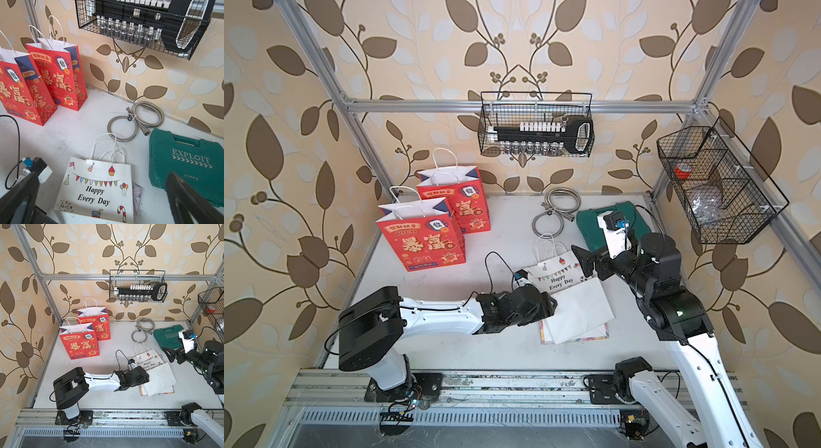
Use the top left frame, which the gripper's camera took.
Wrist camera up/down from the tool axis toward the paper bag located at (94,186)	down
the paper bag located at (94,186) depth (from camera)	15.0 in
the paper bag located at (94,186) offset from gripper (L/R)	1.0 in to the left
